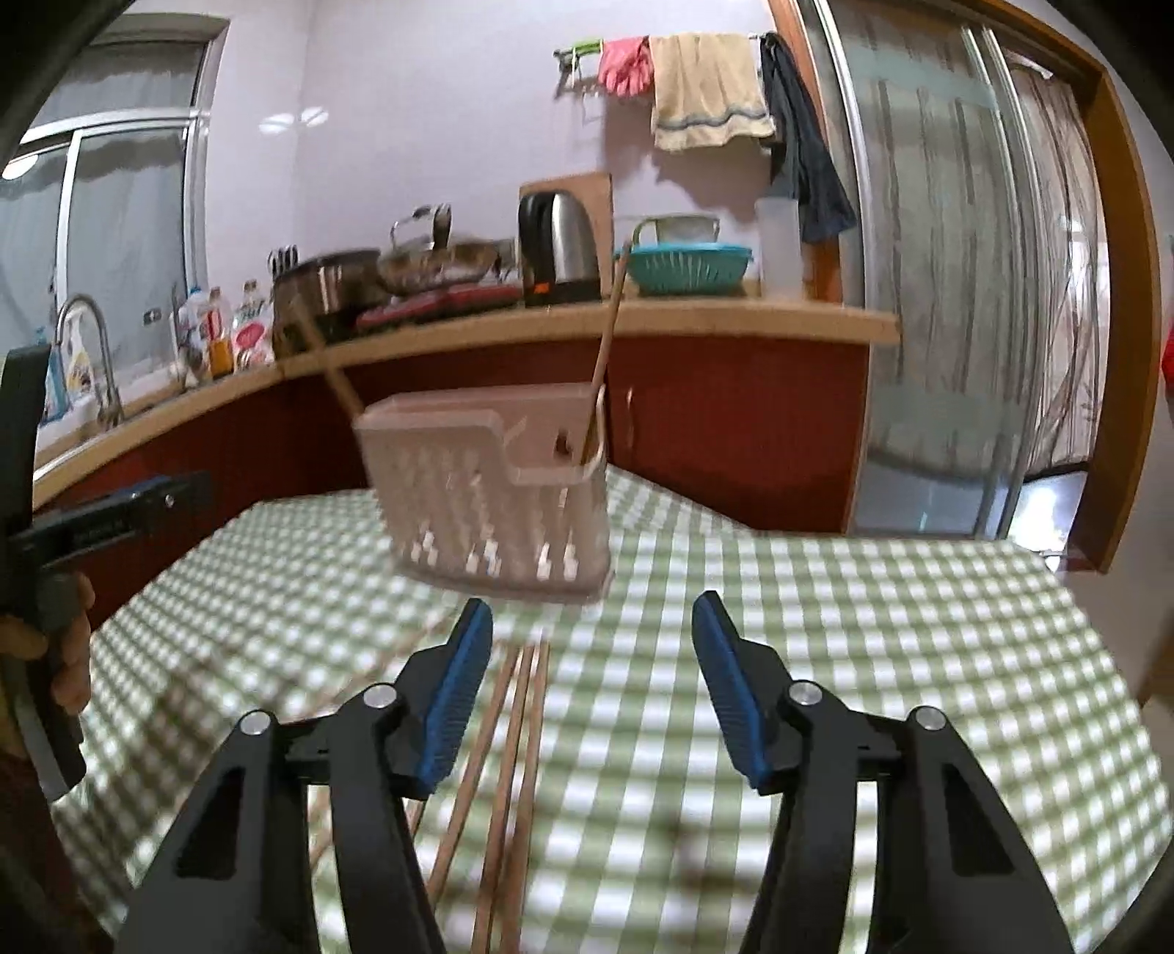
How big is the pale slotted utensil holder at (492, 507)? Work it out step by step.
Real size: about 15.3 cm
Edges: (477, 389), (487, 590)
Size in pixels = sqrt((487 - 477)^2 + (590 - 389)^2) = 201 px
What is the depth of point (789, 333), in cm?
50.5
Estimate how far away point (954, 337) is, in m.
1.036
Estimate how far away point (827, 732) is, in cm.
6.4
